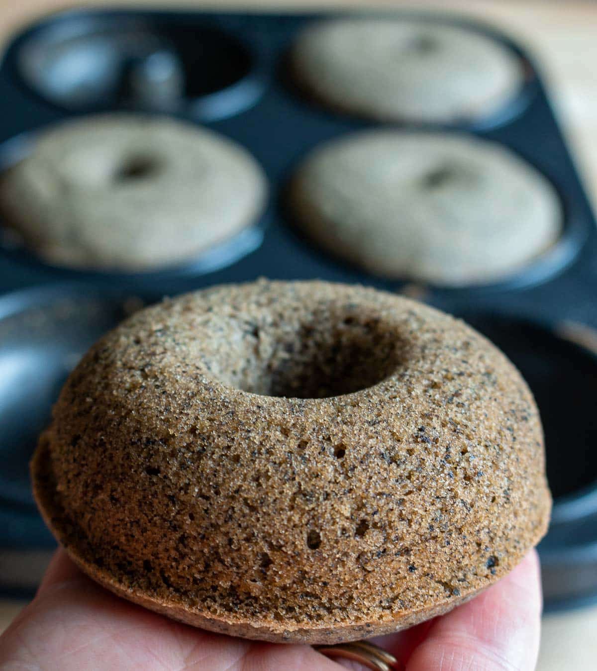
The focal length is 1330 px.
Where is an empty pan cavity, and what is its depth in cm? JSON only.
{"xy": [138, 66], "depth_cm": 46.3}
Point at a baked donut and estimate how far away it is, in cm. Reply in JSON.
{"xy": [293, 461], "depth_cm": 19.4}
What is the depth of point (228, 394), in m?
0.201
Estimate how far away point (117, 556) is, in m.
0.201
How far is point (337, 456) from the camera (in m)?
0.195
